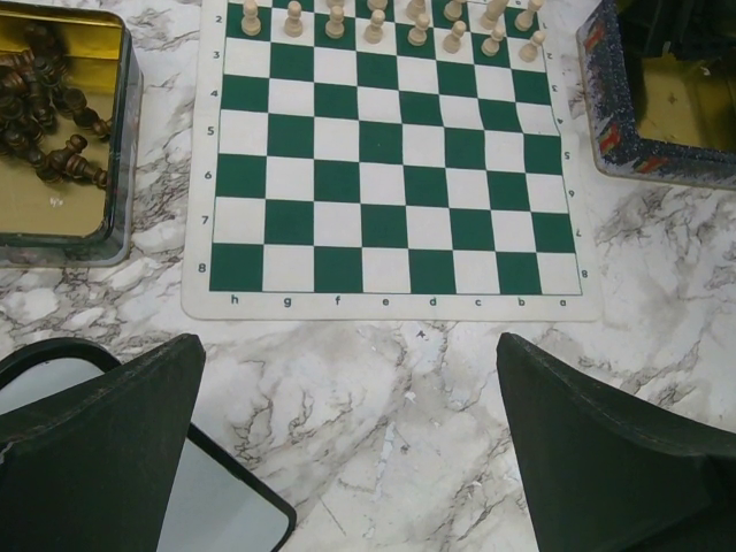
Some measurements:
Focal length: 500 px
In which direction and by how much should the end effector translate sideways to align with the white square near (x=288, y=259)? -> 2.1 inches to the left.
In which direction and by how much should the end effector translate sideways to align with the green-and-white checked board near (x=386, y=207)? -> 0.8 inches to the right.
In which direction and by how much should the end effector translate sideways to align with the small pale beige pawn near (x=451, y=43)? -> 3.2 inches to the right.
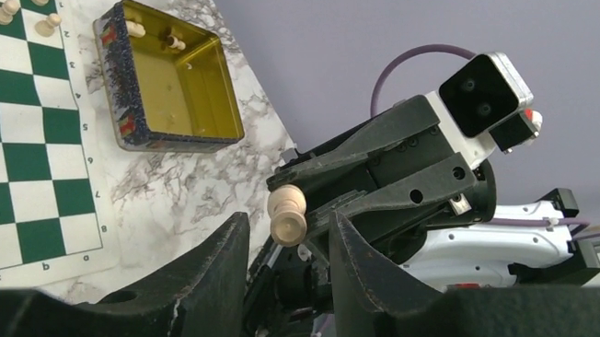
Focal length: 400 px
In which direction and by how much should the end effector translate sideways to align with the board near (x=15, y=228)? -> 9.7 inches to the left.
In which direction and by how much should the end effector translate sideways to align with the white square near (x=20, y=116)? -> 10.3 inches to the left.
